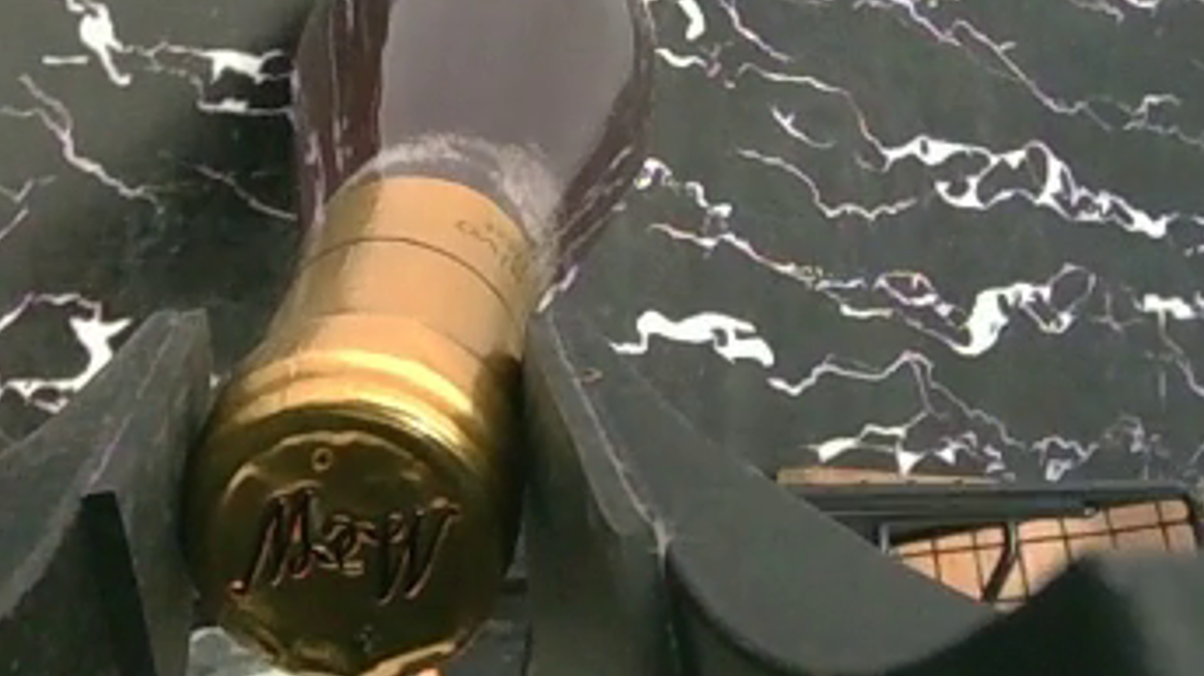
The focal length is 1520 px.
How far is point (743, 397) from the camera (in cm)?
46.3
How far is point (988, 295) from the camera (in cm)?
53.2
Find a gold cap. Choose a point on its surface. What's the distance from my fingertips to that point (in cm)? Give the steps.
Where the fingertips would meet: pixel (368, 340), depth ~ 14.9 cm
Gold cap: pixel (288, 558), depth ~ 8.4 cm
Forward = object depth - fingertip depth = 8.4 - 14.9 = -6.5 cm
Right of the fingertips ~ -0.4 cm
Down from the fingertips ~ 0.4 cm
Distance = sqrt(forward**2 + right**2 + down**2) = sqrt((-6.5)**2 + (-0.4)**2 + 0.4**2) = 6.5 cm
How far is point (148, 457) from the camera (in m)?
0.099
